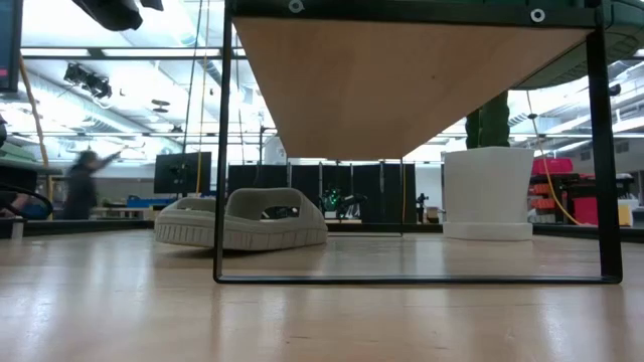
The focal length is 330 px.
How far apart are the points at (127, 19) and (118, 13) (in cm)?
1.9
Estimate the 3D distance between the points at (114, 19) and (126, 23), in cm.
1.8
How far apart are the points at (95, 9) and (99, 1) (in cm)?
1.6
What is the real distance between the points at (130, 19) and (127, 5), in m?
0.024
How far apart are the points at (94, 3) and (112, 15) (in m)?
0.027
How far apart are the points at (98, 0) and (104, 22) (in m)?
0.045
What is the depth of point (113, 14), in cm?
42.2
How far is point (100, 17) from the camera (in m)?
0.427
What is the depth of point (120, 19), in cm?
43.6
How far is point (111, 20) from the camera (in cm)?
43.2
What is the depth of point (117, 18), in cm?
43.1
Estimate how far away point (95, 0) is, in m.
0.396
